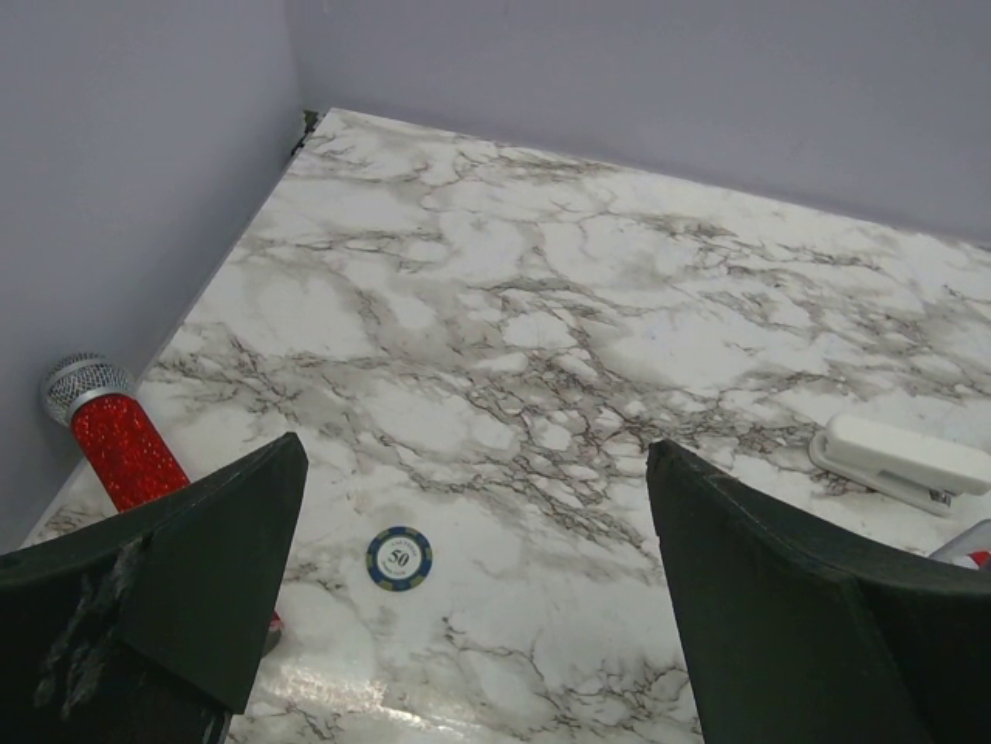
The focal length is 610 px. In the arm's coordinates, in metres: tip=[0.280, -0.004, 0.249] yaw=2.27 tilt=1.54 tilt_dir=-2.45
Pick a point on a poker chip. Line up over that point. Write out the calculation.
Poker chip: at (400, 554)
Where the gripper would land: (439, 674)
Offset right in the image ≈ -0.028 m
Offset up in the image ≈ 0.068 m
Image right, in the arm's axes = (cos(yaw), sin(yaw)) = (cos(2.27), sin(2.27)) = (-0.644, 0.765)
Image up, in the arm's axes = (-sin(yaw), cos(yaw)) = (-0.765, -0.644)
Move = offset right · image right + offset up · image up = -0.028 · (-0.644, 0.765) + 0.068 · (-0.765, -0.644) = (-0.034, -0.065) m
Target = tip + move = (0.280, -0.004) + (-0.034, -0.065) = (0.246, -0.069) m
Length of the move = √((-0.034)² + (-0.065)²) = 0.073 m
Already lined up (within 0.02 m)? 0.073 ≥ 0.02, so no
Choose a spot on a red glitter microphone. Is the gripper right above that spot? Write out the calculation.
Red glitter microphone: at (87, 394)
Where the gripper would land: (439, 674)
Offset right in the image ≈ -0.225 m
Offset up in the image ≈ 0.142 m
Image right, in the arm's axes = (cos(yaw), sin(yaw)) = (cos(2.27), sin(2.27)) = (-0.644, 0.765)
Image up, in the arm's axes = (-sin(yaw), cos(yaw)) = (-0.765, -0.644)
Move = offset right · image right + offset up · image up = -0.225 · (-0.644, 0.765) + 0.142 · (-0.765, -0.644) = (0.036, -0.264) m
Target = tip + move = (0.280, -0.004) + (0.036, -0.264) = (0.316, -0.268) m
Length of the move = √(0.036² + (-0.264)²) = 0.266 m
Lined up (within 0.02 m)? 0.266 ≥ 0.02, so no
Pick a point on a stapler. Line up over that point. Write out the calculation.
Stapler: at (917, 468)
Where the gripper would land: (439, 674)
Offset right in the image ≈ 0.310 m
Offset up in the image ≈ 0.123 m
Image right, in the arm's axes = (cos(yaw), sin(yaw)) = (cos(2.27), sin(2.27)) = (-0.644, 0.765)
Image up, in the arm's axes = (-sin(yaw), cos(yaw)) = (-0.765, -0.644)
Move = offset right · image right + offset up · image up = 0.310 · (-0.644, 0.765) + 0.123 · (-0.765, -0.644) = (-0.294, 0.158) m
Target = tip + move = (0.280, -0.004) + (-0.294, 0.158) = (-0.014, 0.154) m
Length of the move = √((-0.294)² + 0.158²) = 0.334 m
Already lined up (within 0.02 m)? 0.334 ≥ 0.02, so no
